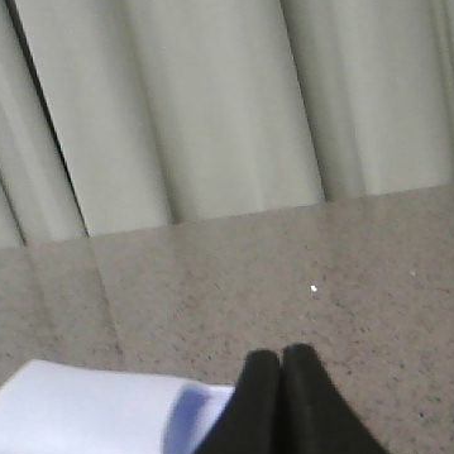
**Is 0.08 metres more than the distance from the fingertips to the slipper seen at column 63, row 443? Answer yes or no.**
no

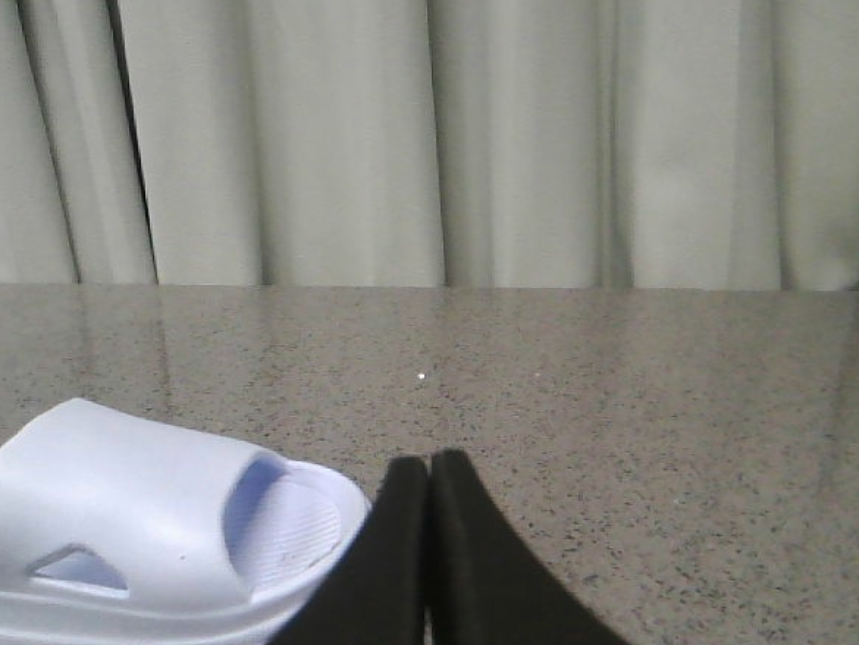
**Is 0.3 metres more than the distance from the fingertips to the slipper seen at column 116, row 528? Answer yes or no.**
yes

